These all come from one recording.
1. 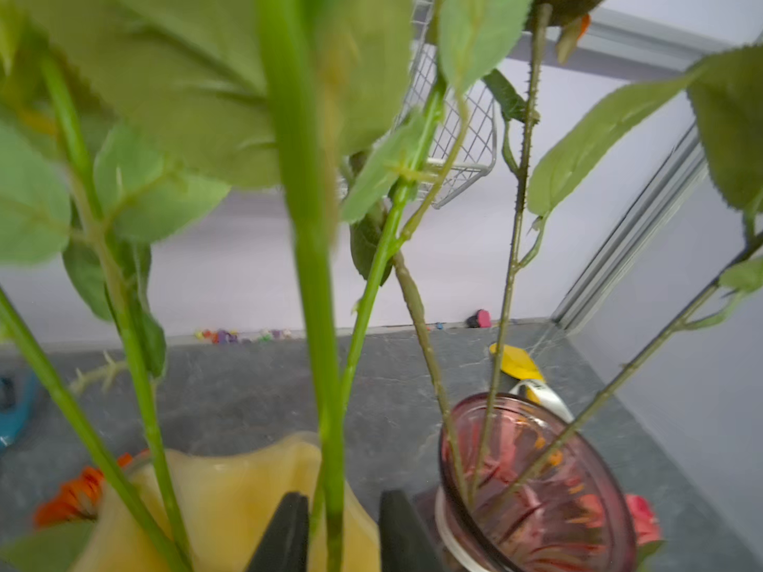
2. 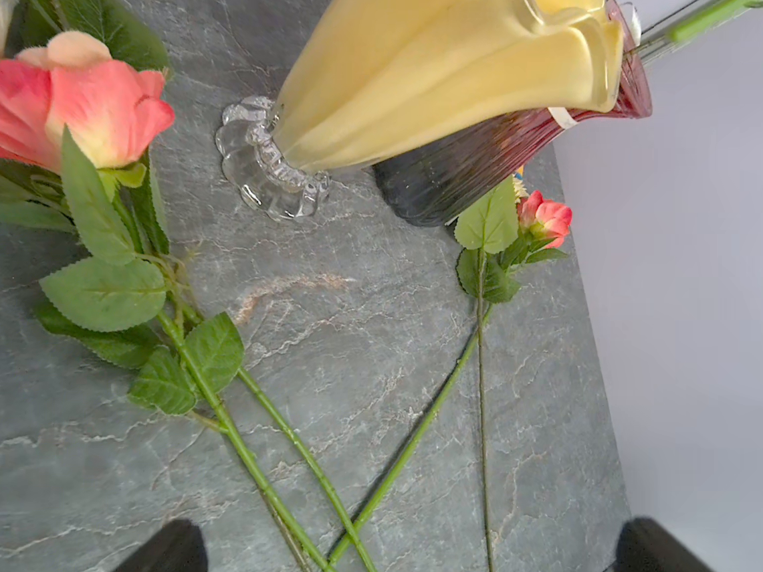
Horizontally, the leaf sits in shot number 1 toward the right.
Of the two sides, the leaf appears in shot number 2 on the left.
